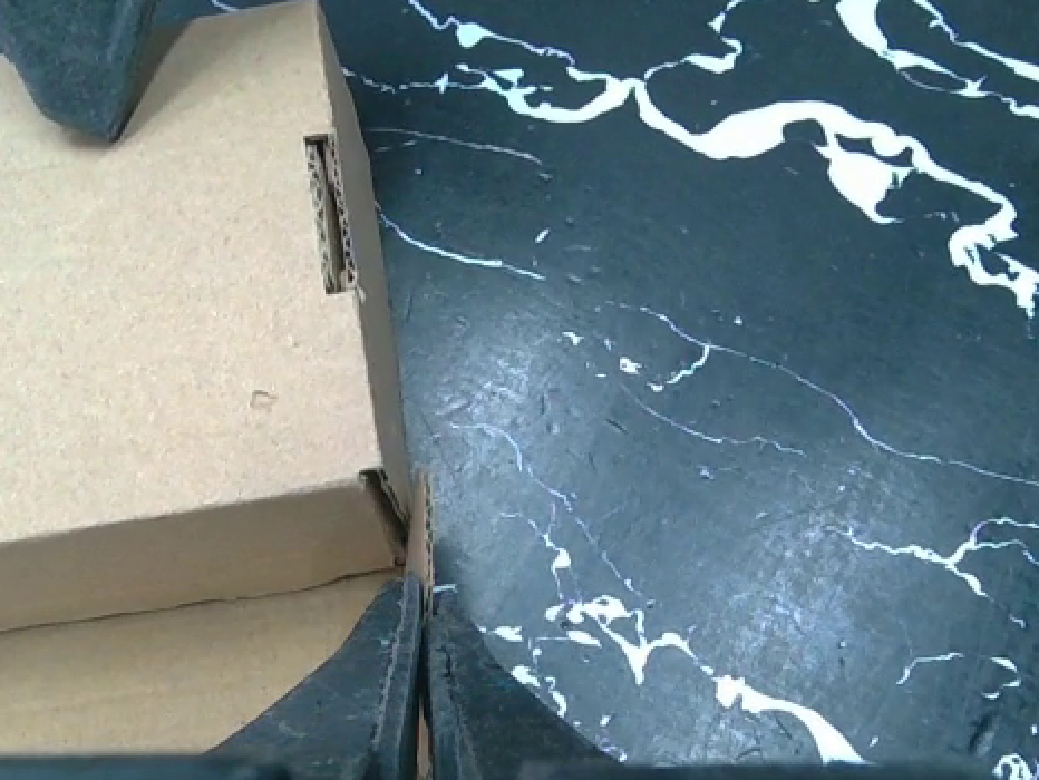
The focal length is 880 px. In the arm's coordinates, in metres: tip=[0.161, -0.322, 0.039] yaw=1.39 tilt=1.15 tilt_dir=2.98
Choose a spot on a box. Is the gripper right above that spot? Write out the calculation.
Box: pixel (27, 342)
Going straight down, the gripper lands at: (432, 634)
Error right in the image ≈ -0.062 m
Error up in the image ≈ 0.040 m
Image right, in the arm's axes = (cos(yaw), sin(yaw)) = (cos(1.39), sin(1.39)) = (0.180, 0.984)
Image up, in the arm's axes = (-sin(yaw), cos(yaw)) = (-0.984, 0.180)
Move = error right × image right + error up × image up = -0.062 × (0.180, 0.984) + 0.040 × (-0.984, 0.180) = (-0.051, -0.054) m
New position = tip + move = (0.161, -0.322) + (-0.051, -0.054) = (0.110, -0.376) m
Distance to move = √((-0.051)² + (-0.054)²) = 0.074 m
Lined up (within 0.02 m)? 0.074 ≥ 0.02, so no
